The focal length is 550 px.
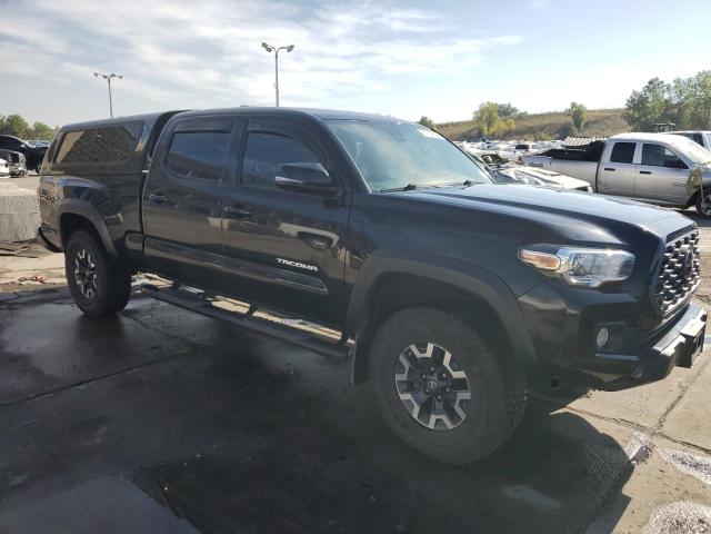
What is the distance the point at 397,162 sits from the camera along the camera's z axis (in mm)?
3691

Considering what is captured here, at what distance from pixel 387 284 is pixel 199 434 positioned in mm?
1465

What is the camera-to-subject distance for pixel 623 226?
2.77 metres

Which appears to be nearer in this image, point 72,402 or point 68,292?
point 72,402

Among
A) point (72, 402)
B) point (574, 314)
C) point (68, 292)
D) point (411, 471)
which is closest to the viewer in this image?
point (574, 314)

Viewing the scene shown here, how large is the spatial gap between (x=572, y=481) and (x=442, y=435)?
714mm

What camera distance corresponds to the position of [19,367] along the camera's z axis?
4.34 m

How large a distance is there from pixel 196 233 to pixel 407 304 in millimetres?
1855

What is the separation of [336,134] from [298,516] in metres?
2.24

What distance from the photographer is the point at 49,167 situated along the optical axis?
19.2 feet

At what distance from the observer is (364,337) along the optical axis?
3285 millimetres

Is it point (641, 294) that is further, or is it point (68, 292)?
point (68, 292)

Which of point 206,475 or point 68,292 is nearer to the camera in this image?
point 206,475

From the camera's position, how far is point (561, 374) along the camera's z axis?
266 centimetres

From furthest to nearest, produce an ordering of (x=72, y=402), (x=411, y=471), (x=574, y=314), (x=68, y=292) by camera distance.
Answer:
(x=68, y=292) → (x=72, y=402) → (x=411, y=471) → (x=574, y=314)

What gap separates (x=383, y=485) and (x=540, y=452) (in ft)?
3.23

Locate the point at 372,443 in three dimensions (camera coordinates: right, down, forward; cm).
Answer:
(10, 105, 330)

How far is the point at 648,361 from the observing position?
2.61m

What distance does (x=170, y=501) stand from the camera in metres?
2.70

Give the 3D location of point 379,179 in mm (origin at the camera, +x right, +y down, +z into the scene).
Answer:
(148, -542, 3438)

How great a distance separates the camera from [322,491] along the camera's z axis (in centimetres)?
281

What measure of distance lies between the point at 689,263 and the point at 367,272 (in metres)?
1.85

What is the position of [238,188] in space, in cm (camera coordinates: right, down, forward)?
(-82, -55, 388)
